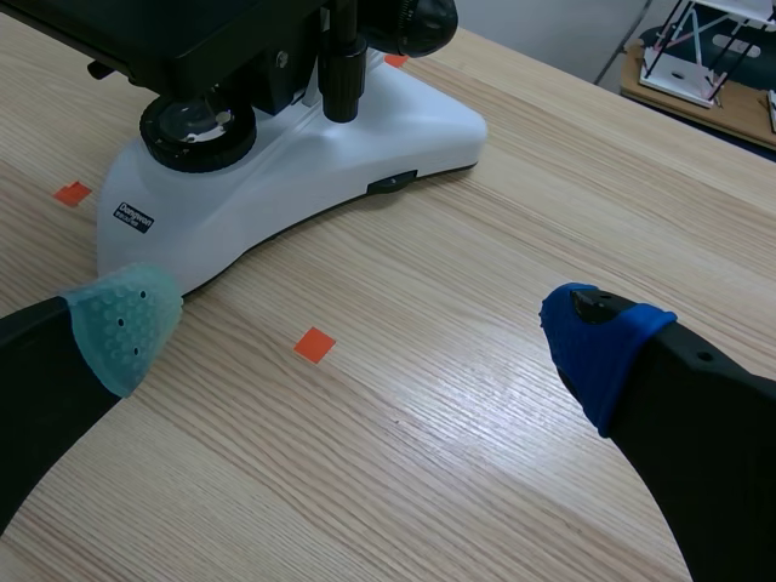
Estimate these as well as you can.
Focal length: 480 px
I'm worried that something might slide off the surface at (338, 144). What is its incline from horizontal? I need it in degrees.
28
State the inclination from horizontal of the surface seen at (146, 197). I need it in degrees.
22
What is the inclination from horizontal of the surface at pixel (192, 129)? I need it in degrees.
7
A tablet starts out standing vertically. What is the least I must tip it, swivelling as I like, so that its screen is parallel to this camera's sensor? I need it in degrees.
59
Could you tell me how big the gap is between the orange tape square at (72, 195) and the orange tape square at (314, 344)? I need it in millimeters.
196
